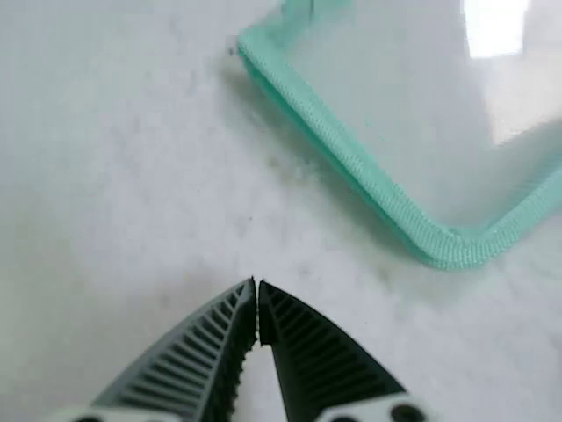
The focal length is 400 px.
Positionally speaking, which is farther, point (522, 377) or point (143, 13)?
point (143, 13)

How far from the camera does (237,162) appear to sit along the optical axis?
0.17 m

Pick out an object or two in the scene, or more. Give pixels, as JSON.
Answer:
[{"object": "clear pouch", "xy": [413, 105]}]

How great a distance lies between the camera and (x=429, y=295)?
5.85 inches

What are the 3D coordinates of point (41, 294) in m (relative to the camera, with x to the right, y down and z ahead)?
(-0.098, 0.034, 0.163)

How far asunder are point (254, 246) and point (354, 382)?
8.2 cm

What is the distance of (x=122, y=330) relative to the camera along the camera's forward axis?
0.16m

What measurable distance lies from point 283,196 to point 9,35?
0.17 meters

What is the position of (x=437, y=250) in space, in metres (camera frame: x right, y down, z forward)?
(0.055, 0.013, 0.140)

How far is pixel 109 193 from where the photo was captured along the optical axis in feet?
0.57

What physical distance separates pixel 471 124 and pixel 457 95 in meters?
0.01

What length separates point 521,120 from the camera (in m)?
0.16

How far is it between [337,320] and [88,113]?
0.14 metres

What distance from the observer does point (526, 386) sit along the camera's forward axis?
0.14 meters

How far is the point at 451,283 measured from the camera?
0.15 metres

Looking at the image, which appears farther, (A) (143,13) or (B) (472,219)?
(A) (143,13)

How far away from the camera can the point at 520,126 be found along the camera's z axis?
0.16 m
